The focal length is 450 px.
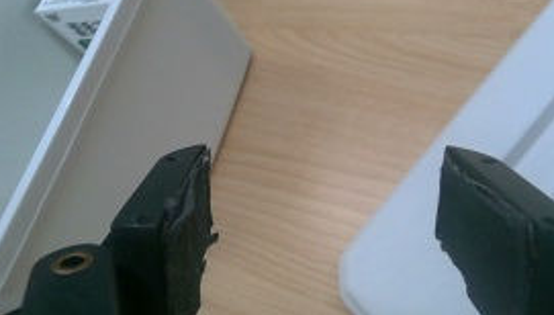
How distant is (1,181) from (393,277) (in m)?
0.31

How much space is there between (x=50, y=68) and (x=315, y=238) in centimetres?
26.8

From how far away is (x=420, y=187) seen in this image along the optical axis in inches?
8.55

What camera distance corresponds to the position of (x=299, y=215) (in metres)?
0.28

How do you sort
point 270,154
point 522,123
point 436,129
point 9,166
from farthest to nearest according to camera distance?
point 9,166
point 270,154
point 436,129
point 522,123

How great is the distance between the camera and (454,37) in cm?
27.5

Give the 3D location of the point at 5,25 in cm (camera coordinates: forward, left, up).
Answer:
(34.2, 20.8, 10.1)

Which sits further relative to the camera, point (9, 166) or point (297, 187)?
point (9, 166)

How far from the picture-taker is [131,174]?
0.836 ft

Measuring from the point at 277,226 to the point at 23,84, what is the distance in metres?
0.24

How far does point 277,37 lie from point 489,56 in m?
0.16

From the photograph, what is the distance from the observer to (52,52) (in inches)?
14.66

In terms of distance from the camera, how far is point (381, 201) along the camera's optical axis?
25.4 cm

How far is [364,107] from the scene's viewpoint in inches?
11.22

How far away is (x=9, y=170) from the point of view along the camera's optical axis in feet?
1.16

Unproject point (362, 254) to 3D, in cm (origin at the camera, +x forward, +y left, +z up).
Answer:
(21.7, -4.2, -4.7)

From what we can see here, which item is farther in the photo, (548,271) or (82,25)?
(82,25)

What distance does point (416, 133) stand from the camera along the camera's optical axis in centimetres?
26.1

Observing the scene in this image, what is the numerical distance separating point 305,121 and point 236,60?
7.4 cm

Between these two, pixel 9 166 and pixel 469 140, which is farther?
pixel 9 166

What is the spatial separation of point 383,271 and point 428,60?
0.462 feet

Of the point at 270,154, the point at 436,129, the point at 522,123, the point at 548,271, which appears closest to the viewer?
the point at 548,271

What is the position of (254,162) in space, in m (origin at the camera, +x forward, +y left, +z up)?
(0.307, 0.015, -0.003)
